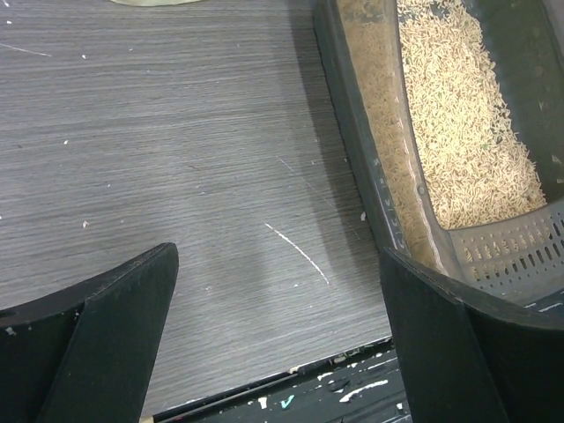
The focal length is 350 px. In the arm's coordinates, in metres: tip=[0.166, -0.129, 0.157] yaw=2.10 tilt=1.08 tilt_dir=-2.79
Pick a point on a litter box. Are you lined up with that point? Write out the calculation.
Litter box: pixel (509, 259)
Spot straight below the gripper: (225, 260)
Error right in the picture ~ 0.220 m
Error up in the picture ~ 0.002 m
Picture right, in the arm's axes = (cos(yaw), sin(yaw)) = (cos(2.10), sin(2.10)) = (-0.505, 0.863)
Picture up, in the arm's axes = (-sin(yaw), cos(yaw)) = (-0.863, -0.505)
Move = error right * picture right + error up * picture up = 0.220 * (-0.505, 0.863) + 0.002 * (-0.863, -0.505) = (-0.113, 0.189) m
Goal = tip + move = (0.166, -0.129) + (-0.113, 0.189) = (0.053, 0.060) m
Distance to move = sqrt((-0.113)**2 + 0.189**2) = 0.220 m
Lined up (within 0.02 m)? 0.220 >= 0.02, so no
